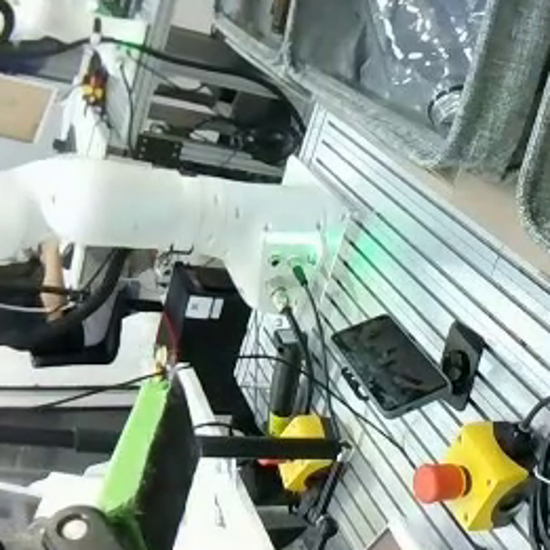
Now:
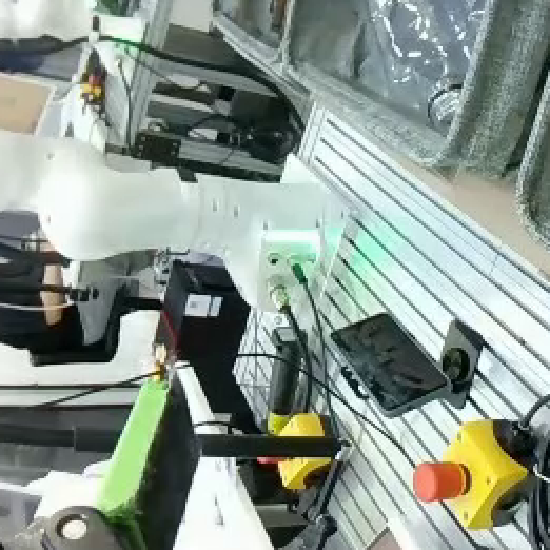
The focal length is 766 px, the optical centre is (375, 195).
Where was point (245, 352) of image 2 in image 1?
[246, 354]
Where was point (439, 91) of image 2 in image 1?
[440, 93]
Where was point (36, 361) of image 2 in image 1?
[37, 362]
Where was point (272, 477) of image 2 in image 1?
[273, 478]
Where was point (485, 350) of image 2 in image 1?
[486, 352]
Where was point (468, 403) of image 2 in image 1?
[469, 405]
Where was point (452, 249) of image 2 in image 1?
[452, 251]
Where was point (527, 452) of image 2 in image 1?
[528, 453]
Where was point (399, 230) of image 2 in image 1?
[400, 232]
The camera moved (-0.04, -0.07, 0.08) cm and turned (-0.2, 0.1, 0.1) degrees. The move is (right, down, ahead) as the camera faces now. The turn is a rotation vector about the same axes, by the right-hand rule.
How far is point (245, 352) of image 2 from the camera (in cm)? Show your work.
Match in image 1: (246, 354)
Lens distortion: small
With the camera's turn undone = (246, 354) rotated by (0.2, -0.1, -0.1) degrees = (245, 351)
Disparity in y = 351 - 352 = -1 px, too small to triangulate
Depth by eye ≈ 122.9 cm
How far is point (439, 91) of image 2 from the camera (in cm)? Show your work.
Match in image 1: (440, 93)
Lens distortion: small
With the camera's turn undone = (440, 93) rotated by (0.2, -0.1, -0.1) degrees = (439, 90)
Disparity in y = 90 - 91 = -1 px, too small to triangulate
Depth by eye ≈ 55.2 cm
